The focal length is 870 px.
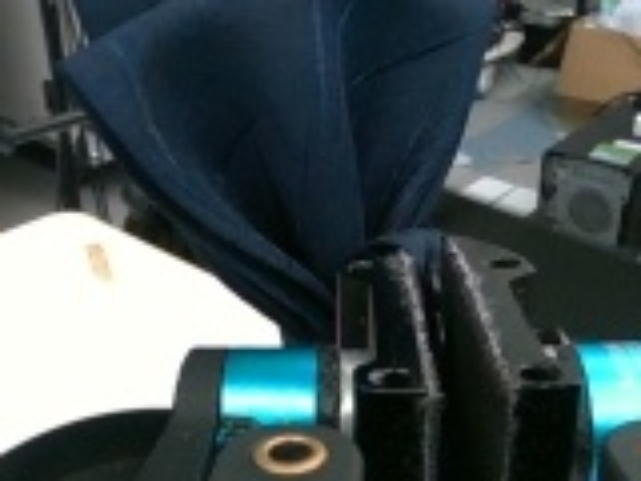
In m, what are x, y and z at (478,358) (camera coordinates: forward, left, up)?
(0.088, -0.016, -0.012)

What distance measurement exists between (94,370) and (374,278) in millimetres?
399

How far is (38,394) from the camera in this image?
1.501 feet

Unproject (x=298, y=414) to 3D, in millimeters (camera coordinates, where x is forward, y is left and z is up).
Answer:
(84, 2, -17)

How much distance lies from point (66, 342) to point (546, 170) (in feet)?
3.90

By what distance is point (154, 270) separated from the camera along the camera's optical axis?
57.9 centimetres

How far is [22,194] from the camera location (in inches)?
88.32

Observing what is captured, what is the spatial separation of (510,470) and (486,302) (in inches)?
0.78

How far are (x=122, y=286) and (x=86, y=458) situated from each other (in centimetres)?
18.3

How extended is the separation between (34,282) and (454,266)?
50.4 centimetres

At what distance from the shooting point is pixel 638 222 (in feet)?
5.03

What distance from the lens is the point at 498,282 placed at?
98 millimetres

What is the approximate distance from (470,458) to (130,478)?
328mm

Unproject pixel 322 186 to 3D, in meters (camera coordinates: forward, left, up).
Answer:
(0.113, 0.000, 0.007)

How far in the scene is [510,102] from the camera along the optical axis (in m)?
2.83

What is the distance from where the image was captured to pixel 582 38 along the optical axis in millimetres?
2568

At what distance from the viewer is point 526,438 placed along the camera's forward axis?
7.9cm

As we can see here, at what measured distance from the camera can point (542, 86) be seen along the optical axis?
2.95 metres
